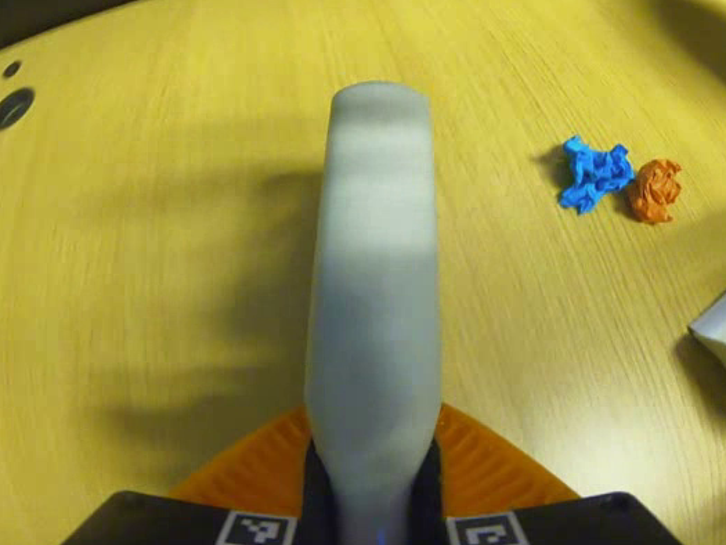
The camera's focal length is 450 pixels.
Operator: How far from the camera would you say the point at <614, 477> is? I need it in inches.
Robot: ~6.4 inches
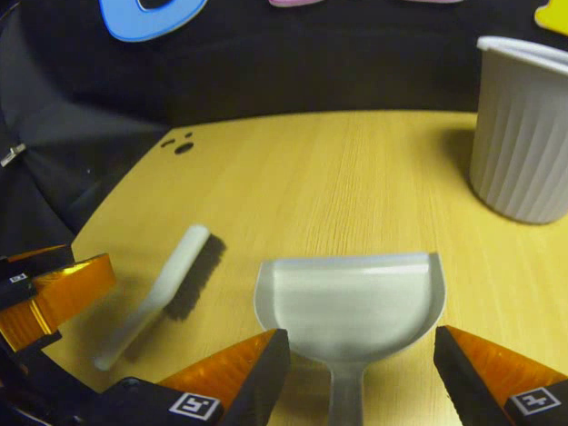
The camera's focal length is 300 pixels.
Operator: How far from the camera would you say the point at <562, 168> is? I need it in inches.
Robot: ~7.2 inches
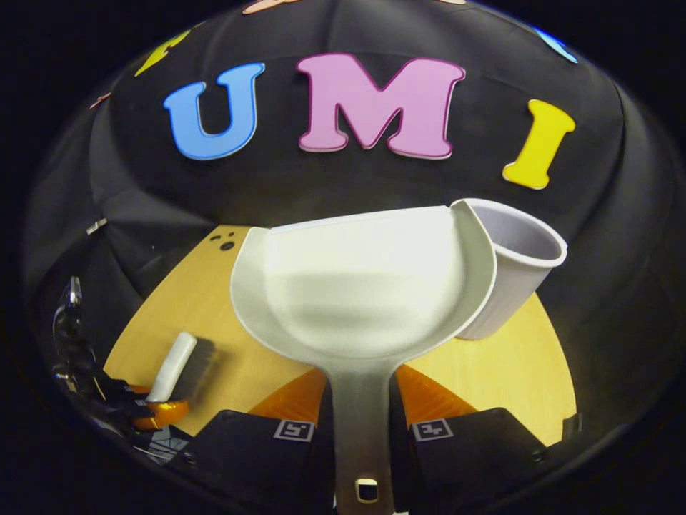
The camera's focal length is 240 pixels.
Operator: How far from the camera would you say the point at <191, 165> is? I need it in inches.
Robot: ~16.0 inches
